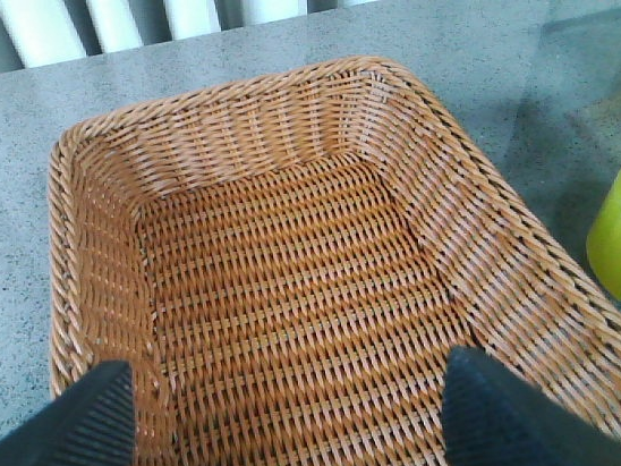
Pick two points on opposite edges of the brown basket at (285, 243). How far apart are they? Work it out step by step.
Physical size ~ 25.9 cm
Opposite edges: (54, 303), (603, 297)
Size in pixels = sqrt((603 - 54)**2 + (303 - 297)**2) = 549 px
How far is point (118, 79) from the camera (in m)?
0.52
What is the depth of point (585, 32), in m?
0.53
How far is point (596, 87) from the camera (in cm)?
47.1
